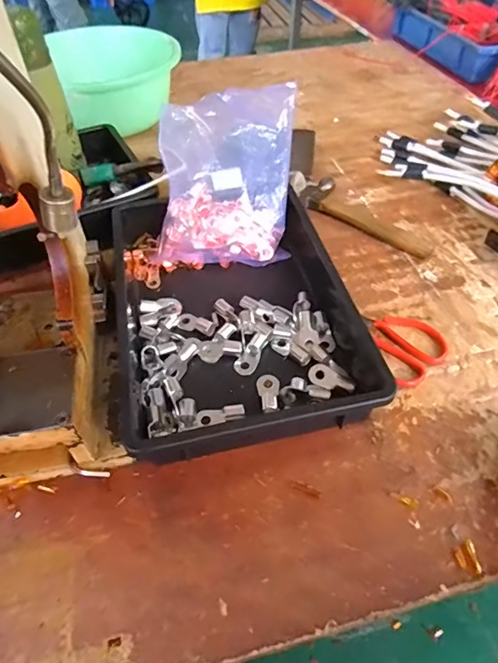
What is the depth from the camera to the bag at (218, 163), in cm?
59.4
